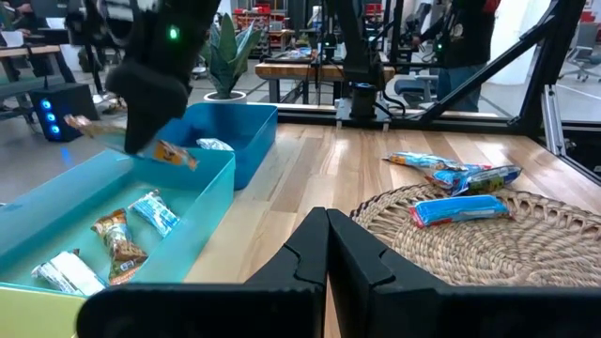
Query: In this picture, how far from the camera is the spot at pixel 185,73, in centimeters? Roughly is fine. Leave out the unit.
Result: 31
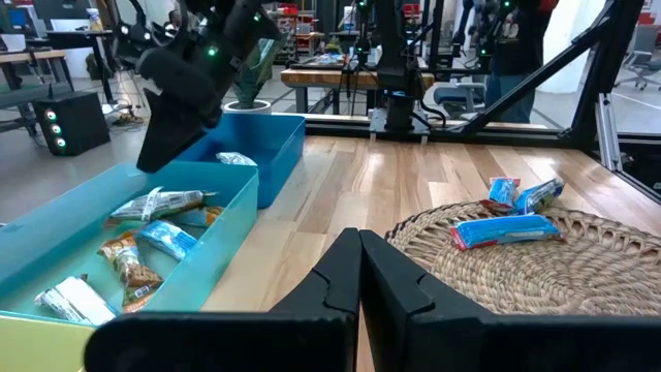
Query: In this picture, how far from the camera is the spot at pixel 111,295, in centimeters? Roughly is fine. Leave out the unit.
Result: 31
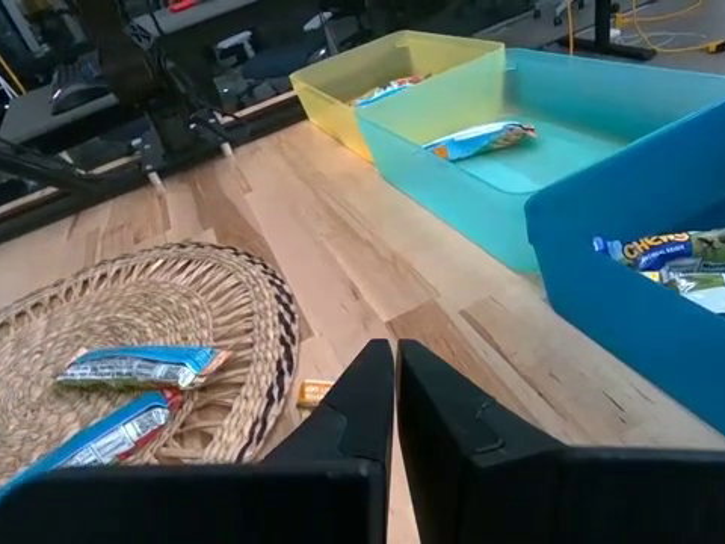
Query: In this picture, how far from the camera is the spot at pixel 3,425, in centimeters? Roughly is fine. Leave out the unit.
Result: 34
